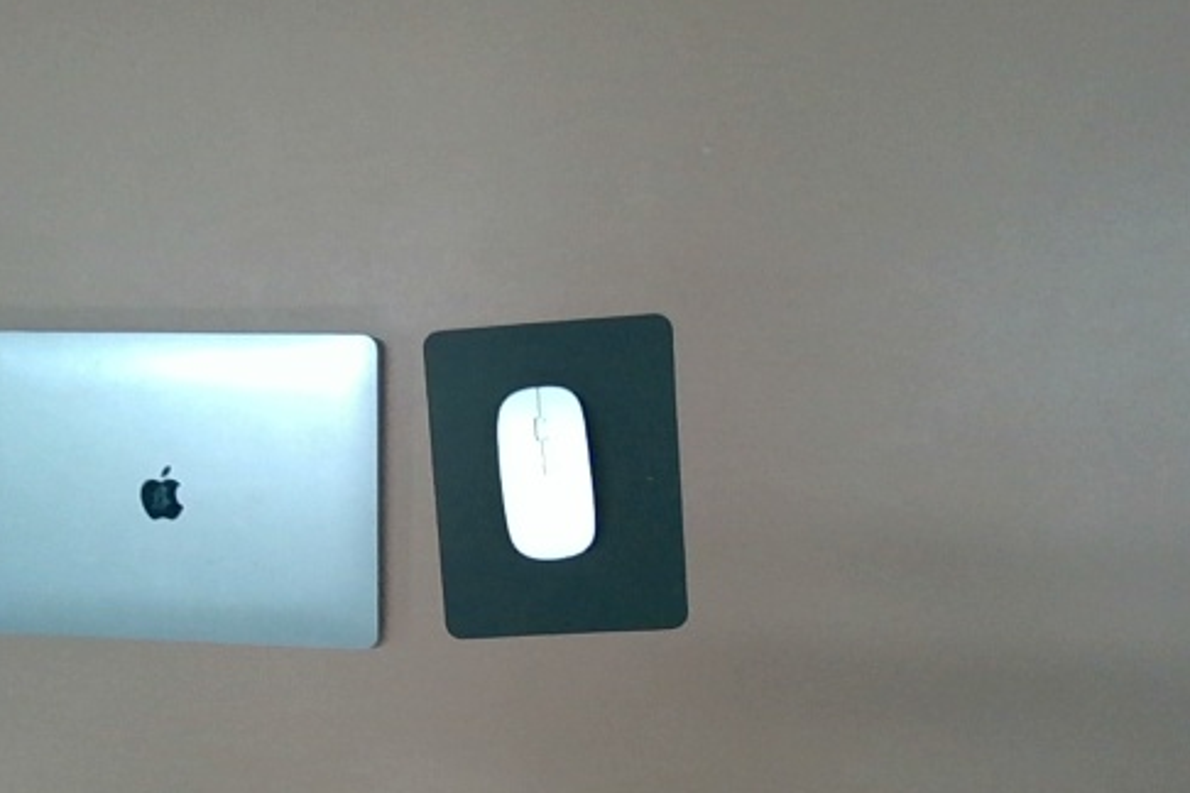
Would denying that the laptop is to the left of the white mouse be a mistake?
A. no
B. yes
B
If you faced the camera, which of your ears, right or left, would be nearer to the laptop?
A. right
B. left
A
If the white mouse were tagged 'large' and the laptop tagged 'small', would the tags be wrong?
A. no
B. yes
B
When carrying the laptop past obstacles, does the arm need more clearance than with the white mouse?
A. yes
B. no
A
